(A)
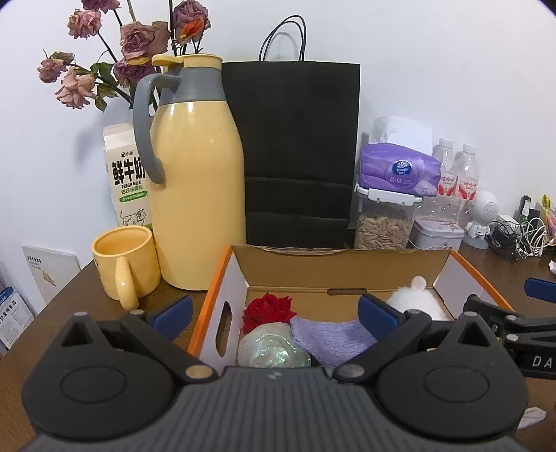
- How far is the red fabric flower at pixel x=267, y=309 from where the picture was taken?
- 10.7 inches, roughly.
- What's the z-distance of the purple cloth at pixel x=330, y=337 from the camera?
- Its depth is about 10.5 inches.
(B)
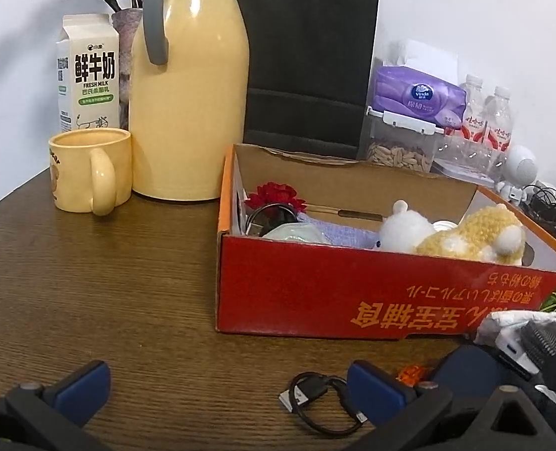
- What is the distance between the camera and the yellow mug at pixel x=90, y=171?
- It's roughly 13.4 inches from the lens.
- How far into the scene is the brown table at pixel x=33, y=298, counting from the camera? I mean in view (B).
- 9.1 inches or so.
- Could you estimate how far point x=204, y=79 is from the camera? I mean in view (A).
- That's 10.5 inches.
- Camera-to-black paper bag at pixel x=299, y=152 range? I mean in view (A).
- Depth: 16.0 inches.
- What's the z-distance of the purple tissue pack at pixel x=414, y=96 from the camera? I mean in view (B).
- Maybe 19.0 inches.
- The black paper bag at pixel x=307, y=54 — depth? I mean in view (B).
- About 19.2 inches.
